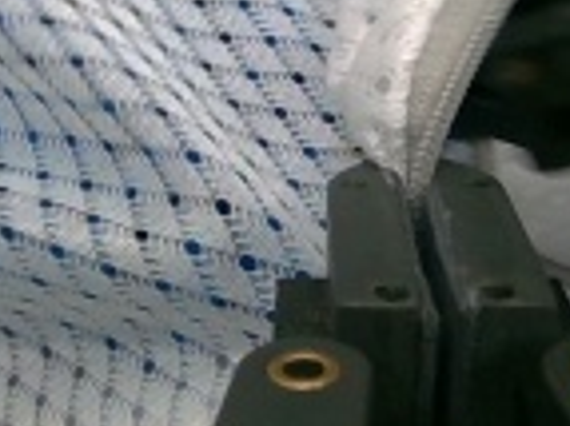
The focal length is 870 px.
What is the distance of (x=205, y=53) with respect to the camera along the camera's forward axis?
15.2 cm

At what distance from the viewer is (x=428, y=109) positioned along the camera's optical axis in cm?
12.2

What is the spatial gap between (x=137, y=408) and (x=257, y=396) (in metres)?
0.079

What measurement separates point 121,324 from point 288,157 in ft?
0.126

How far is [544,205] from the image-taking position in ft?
0.713

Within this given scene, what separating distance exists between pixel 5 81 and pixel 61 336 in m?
0.044

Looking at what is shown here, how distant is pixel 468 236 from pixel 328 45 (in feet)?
0.241

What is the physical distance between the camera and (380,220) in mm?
96

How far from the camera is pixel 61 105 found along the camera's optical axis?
5.79 inches

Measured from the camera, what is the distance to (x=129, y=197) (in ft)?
0.453

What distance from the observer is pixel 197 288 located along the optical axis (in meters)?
0.138

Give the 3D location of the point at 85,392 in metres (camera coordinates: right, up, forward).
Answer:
(-0.032, -0.029, 0.143)

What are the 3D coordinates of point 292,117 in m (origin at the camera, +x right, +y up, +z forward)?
(0.001, 0.016, 0.148)

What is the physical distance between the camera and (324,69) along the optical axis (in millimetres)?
153

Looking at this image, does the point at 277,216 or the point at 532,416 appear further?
the point at 277,216

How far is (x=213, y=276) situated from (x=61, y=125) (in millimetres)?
37

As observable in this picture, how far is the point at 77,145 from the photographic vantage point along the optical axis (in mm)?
146

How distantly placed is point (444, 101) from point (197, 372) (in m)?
0.060

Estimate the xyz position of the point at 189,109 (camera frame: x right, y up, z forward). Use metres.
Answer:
(-0.016, 0.017, 0.145)
